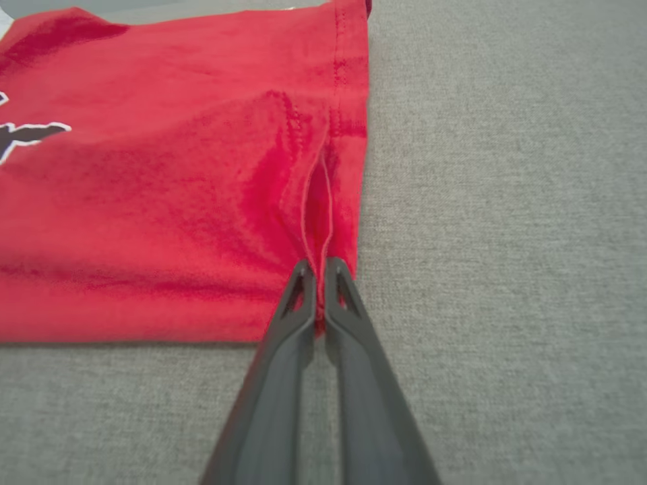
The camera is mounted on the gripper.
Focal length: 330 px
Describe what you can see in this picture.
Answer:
A dark two-fingered gripper pinches the edge of a red cloth with a black-and-white print at its left, lying on a plain grey fabric-like surface.
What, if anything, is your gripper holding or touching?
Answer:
My gripper is pinching the edge of a piece of red fabric.
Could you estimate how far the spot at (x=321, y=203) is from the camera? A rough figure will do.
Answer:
5 inches
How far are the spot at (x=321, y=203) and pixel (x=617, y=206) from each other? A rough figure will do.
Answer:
4 inches
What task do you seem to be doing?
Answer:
Folding or handling a cloth
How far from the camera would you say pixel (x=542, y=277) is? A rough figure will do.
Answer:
5 inches
